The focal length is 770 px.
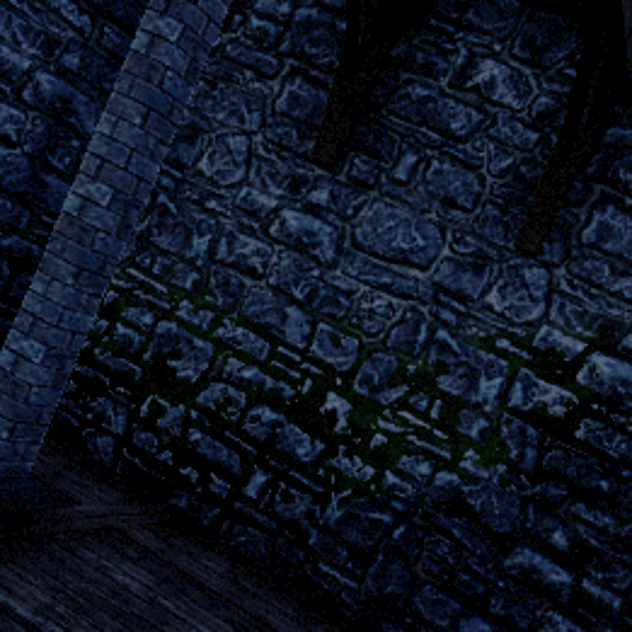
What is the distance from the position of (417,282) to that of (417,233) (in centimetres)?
47

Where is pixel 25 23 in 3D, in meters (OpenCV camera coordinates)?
(-2.59, -2.60, 8.42)

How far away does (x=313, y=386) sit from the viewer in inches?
312

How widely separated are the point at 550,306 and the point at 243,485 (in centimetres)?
359

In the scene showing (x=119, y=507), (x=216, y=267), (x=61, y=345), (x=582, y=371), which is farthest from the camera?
(x=216, y=267)

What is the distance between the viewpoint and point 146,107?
6044 millimetres

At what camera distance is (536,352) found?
703 cm

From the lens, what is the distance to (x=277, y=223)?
27.7 feet

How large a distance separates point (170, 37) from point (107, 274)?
1.71 m

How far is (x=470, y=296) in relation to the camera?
24.3ft

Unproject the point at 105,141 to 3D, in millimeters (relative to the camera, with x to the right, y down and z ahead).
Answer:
(-1418, -1154, 6120)

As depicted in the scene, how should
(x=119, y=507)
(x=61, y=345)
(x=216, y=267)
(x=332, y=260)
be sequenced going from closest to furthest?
(x=61, y=345)
(x=119, y=507)
(x=332, y=260)
(x=216, y=267)

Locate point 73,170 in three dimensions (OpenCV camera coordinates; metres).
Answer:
(-2.49, -1.44, 9.27)

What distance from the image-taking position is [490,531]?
22.3 feet

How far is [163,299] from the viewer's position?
8877 millimetres

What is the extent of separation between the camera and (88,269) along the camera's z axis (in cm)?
610

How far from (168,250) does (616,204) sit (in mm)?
4693

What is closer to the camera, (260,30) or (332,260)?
(332,260)

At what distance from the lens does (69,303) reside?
19.9 ft

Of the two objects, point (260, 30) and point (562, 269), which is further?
point (260, 30)

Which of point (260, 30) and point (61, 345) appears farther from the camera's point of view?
point (260, 30)

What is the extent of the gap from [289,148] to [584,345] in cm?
368

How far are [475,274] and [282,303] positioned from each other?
2.04 metres
